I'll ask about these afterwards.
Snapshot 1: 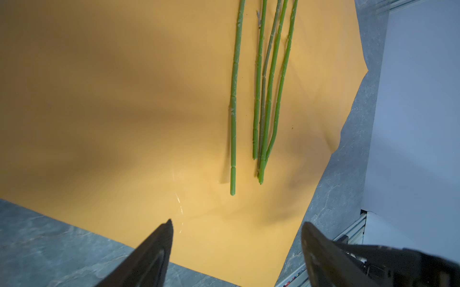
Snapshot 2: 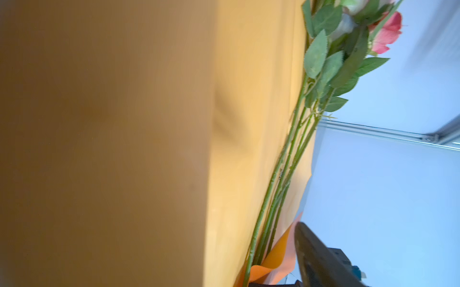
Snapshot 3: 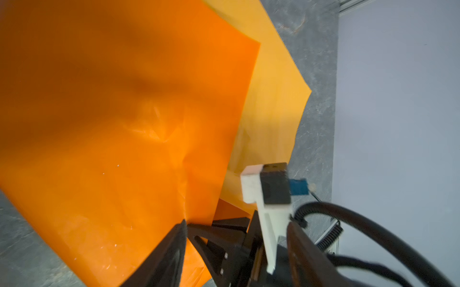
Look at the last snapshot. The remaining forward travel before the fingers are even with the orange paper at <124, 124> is 10 centimetres.
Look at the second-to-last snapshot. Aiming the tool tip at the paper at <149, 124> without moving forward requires 4 centimetres to the left and 6 centimetres up.
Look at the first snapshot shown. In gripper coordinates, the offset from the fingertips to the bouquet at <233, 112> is 0 centimetres to the right, 3 centimetres up and 12 centimetres forward.
